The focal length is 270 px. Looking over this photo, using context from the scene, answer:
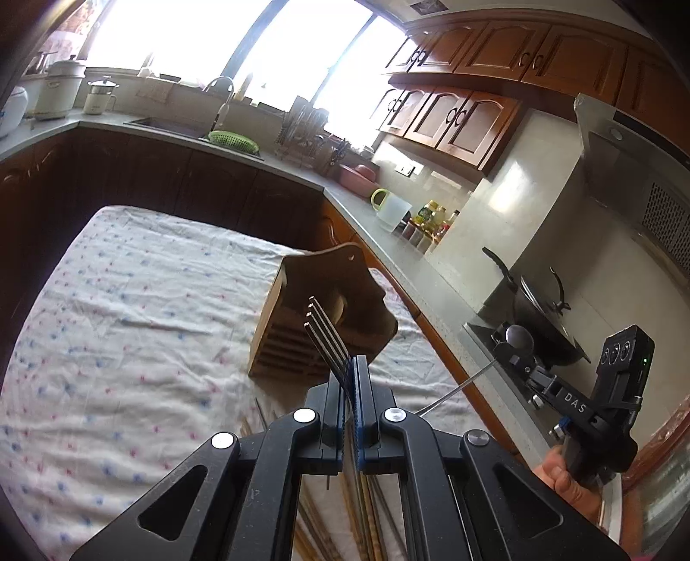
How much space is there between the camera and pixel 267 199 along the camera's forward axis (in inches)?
47.46

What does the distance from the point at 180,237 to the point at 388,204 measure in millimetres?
964

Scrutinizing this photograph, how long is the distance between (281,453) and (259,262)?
0.531m

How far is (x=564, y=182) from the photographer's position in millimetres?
660

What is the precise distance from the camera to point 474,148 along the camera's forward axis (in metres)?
0.946

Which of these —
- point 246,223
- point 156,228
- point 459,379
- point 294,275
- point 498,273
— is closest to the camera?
point 294,275

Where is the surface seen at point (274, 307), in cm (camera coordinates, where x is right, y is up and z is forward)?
(-8.0, -1.4, 28.1)

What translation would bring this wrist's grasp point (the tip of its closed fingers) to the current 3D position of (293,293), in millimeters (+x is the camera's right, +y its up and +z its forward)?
(-66, 36, 185)

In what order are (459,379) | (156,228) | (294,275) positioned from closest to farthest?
(294,275) → (156,228) → (459,379)

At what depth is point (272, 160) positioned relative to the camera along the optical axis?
4.054ft

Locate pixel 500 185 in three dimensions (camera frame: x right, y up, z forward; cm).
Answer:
(61.8, 44.3, 89.1)

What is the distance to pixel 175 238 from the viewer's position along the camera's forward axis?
0.454 meters

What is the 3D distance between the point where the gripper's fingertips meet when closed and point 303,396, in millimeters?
251

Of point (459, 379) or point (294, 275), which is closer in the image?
point (294, 275)

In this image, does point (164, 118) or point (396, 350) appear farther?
point (164, 118)

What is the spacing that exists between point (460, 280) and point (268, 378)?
2.895 feet

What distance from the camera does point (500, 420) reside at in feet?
1.375

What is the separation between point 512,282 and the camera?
784 millimetres

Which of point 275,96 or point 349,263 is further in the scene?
point 275,96

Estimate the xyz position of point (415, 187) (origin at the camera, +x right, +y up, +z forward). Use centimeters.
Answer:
(40.9, 66.0, 151.3)

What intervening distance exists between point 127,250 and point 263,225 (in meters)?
0.976

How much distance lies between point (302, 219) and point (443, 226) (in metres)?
0.739

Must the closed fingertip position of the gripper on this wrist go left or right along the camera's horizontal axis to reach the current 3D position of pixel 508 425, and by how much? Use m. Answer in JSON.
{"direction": "right", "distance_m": 0.316}

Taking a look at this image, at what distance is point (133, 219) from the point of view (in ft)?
1.341

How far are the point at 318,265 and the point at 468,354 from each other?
453 mm

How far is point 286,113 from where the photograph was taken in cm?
132.1

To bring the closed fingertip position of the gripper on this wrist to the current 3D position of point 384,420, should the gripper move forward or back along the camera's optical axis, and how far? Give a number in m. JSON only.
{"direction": "back", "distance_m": 0.055}
